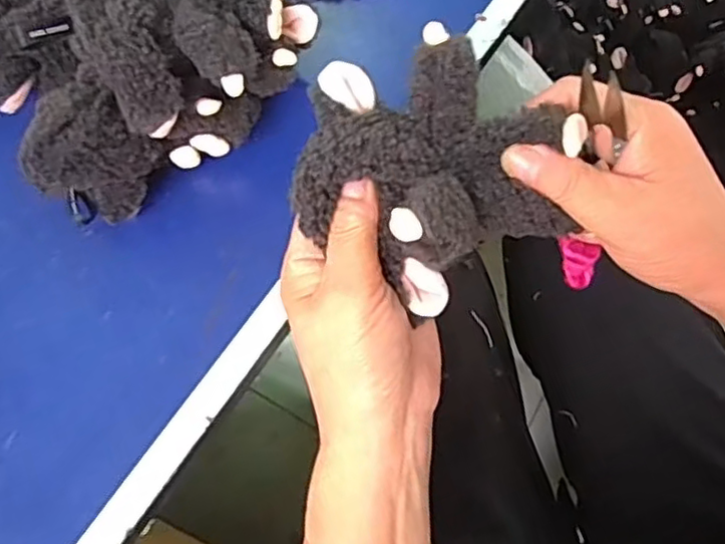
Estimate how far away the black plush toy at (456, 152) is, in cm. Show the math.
Endpoints: (334, 60), (571, 235)
Actual size ≈ 13.4 cm
Size in pixels = √((571 - 334)² + (235 - 60)²) = 295 px
Focal length ≈ 660 px
Distance = focal length × actual size / size in pixels = 660 × 13.4 / 295 = 30.0 cm
